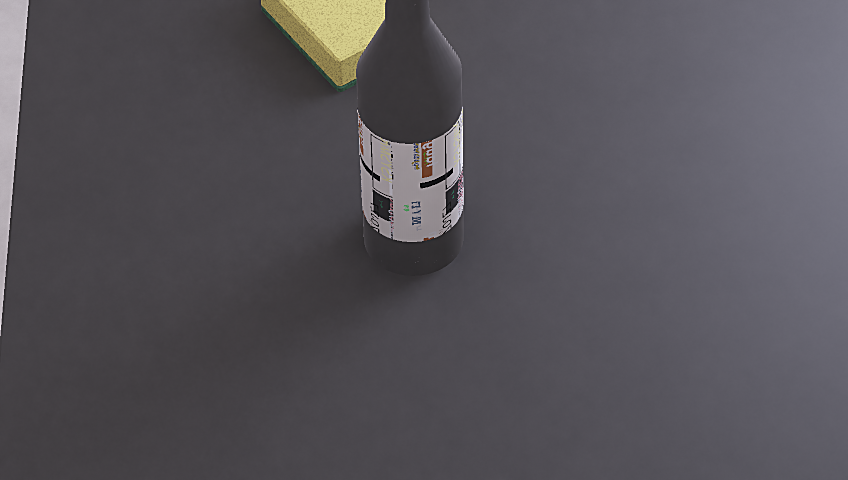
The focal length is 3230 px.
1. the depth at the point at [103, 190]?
8.2 feet
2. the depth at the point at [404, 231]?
7.8 feet
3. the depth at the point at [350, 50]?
8.3 feet
